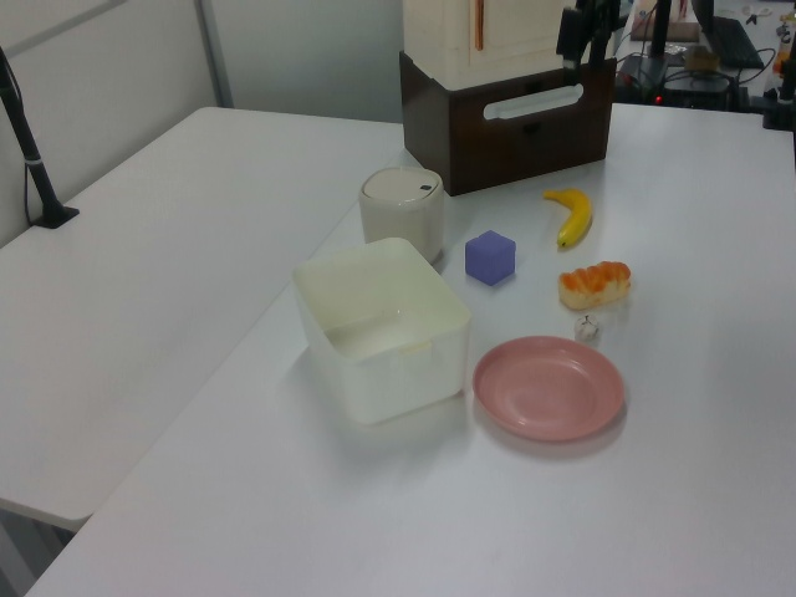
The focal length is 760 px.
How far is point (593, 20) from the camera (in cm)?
100.7
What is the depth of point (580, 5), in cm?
99.5
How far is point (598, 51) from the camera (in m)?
1.094
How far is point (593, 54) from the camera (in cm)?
110.0
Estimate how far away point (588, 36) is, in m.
1.007
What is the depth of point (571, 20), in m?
0.979
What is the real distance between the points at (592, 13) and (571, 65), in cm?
7.0
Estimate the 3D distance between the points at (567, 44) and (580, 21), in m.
0.044
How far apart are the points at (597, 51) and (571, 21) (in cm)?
13.2
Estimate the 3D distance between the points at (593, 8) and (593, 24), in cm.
2.0
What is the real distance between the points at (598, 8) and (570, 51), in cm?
8.1
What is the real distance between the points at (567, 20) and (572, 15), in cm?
0.9
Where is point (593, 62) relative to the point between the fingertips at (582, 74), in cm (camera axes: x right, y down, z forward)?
2.3, -2.4, 2.8
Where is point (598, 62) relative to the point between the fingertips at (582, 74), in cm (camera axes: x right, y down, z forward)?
2.9, -2.3, 2.3
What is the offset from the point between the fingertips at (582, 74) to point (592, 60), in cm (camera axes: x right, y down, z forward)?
2.1, -2.8, 2.7
